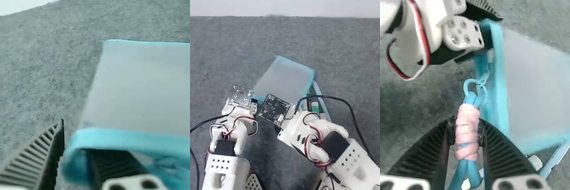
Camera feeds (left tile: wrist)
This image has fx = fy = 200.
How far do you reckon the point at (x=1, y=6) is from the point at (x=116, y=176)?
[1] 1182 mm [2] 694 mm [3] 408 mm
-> [3] 408 mm
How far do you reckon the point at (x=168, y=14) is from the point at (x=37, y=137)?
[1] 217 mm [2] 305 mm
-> [2] 305 mm
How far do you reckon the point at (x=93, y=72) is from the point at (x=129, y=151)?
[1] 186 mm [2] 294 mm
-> [1] 186 mm
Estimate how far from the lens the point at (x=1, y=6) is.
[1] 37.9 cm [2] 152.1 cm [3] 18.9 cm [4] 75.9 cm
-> [1] 37.9 cm
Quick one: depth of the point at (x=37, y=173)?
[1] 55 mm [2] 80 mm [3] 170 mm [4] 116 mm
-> [2] 80 mm
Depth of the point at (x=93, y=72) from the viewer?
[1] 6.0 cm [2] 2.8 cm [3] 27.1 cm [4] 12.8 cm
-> [3] 27.1 cm
